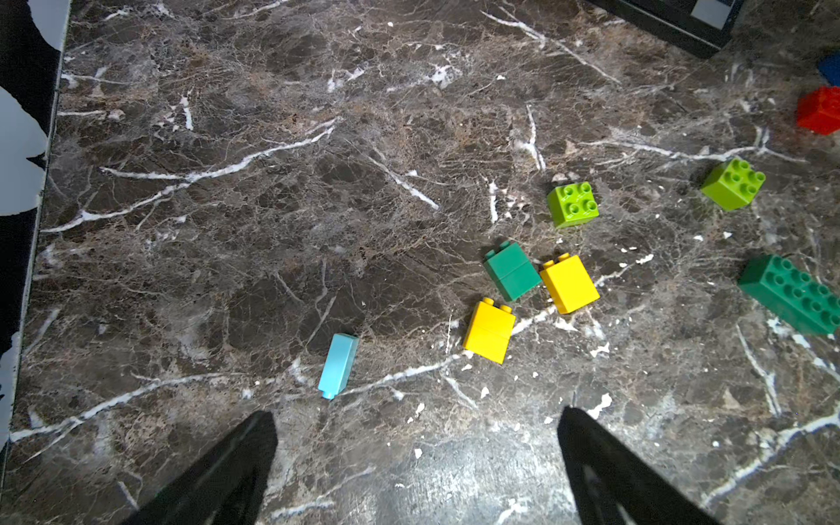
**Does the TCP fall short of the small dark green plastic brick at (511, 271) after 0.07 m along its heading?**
yep

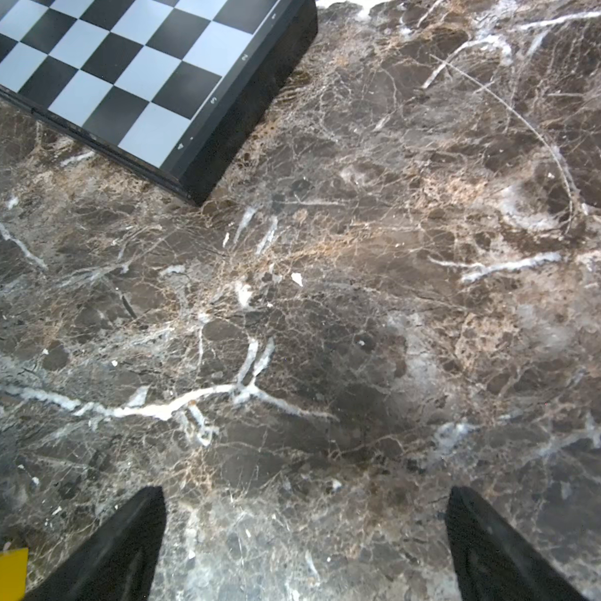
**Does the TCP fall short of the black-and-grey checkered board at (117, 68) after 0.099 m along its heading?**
yep

